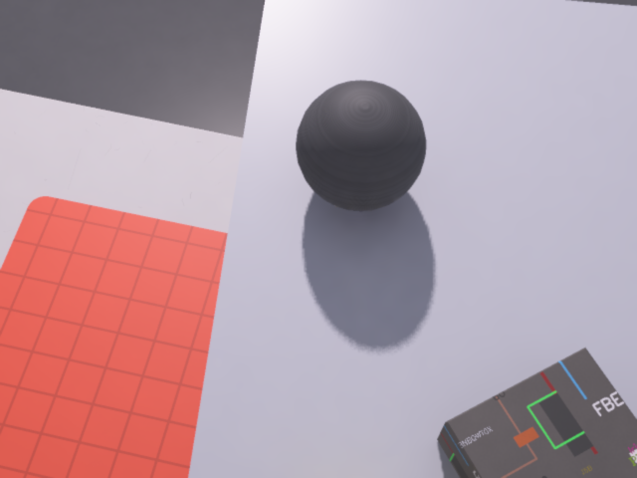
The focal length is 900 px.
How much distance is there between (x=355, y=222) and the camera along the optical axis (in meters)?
0.478

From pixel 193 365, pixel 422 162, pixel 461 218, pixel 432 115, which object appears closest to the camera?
pixel 422 162

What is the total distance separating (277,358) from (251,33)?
1429mm

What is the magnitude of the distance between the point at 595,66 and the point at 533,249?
133 mm

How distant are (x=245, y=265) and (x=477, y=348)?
0.408 feet

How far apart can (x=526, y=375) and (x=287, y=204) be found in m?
0.152

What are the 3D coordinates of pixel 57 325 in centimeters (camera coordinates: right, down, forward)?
(-22.0, 7.2, 75.7)

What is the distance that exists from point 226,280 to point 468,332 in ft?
0.410

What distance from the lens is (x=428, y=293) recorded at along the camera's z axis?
45.9cm

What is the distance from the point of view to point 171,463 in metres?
0.703

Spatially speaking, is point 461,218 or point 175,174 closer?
point 461,218

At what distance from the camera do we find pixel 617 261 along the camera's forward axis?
0.470m

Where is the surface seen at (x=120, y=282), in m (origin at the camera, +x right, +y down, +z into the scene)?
(-0.171, 0.037, 0.777)

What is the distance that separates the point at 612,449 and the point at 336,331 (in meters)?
0.139

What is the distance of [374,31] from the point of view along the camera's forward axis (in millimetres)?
541

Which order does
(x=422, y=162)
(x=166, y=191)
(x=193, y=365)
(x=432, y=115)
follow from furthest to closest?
(x=166, y=191) → (x=193, y=365) → (x=432, y=115) → (x=422, y=162)

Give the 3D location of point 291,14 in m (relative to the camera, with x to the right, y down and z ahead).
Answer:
(-0.017, -0.136, 0.546)

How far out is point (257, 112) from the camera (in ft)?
1.676

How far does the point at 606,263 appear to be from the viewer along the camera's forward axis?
46.9 centimetres

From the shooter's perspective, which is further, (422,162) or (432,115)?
(432,115)

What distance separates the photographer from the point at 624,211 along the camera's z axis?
48.4cm

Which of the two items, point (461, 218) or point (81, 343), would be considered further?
point (81, 343)

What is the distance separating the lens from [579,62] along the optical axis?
533 mm
